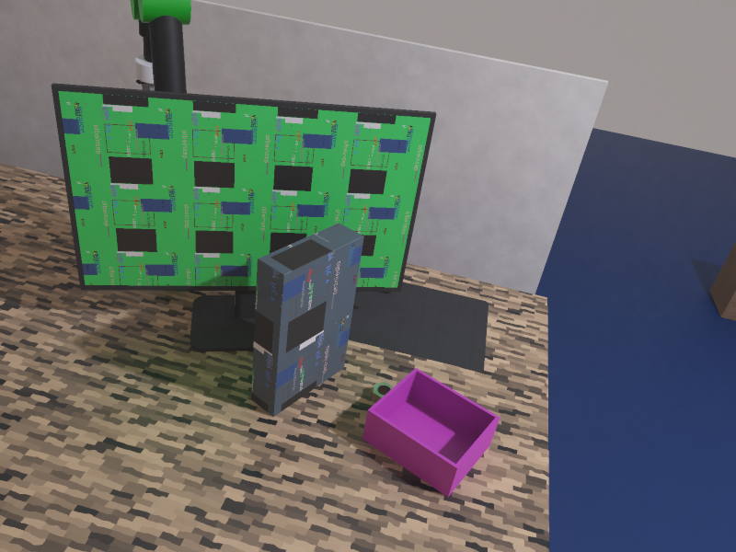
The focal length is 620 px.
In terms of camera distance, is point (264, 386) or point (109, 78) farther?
point (109, 78)

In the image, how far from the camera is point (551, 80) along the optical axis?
146.8cm

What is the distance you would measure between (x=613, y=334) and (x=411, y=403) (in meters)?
1.95

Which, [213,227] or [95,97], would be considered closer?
[95,97]

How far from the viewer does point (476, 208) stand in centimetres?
167.9

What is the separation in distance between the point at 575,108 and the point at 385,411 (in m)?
0.91

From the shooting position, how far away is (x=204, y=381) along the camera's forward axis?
42.77 inches

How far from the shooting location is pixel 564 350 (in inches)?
103.10

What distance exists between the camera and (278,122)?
1.01 meters

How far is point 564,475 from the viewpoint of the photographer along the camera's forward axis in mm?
2044

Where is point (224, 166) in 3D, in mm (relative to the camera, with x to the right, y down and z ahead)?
(-242, -183, 1037)

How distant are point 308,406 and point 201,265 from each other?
0.33m

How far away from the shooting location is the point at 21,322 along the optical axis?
1149mm

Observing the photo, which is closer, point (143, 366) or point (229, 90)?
point (143, 366)

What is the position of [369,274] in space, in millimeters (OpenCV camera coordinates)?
(3, -3, 1217)

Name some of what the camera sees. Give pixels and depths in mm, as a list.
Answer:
- box [303,315]: 969 mm
- bin [431,425]: 1068 mm
- monitor [231,191]: 1065 mm

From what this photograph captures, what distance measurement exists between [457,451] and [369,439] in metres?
0.15

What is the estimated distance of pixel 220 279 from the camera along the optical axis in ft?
3.81
